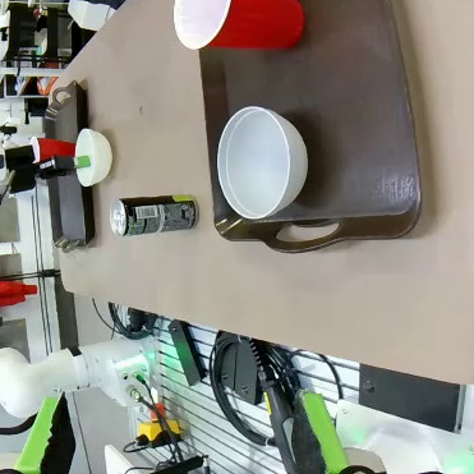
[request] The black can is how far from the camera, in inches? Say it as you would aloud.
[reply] twenty-four inches
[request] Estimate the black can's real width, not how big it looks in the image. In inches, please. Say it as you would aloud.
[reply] two inches
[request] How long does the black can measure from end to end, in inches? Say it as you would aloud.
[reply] five inches
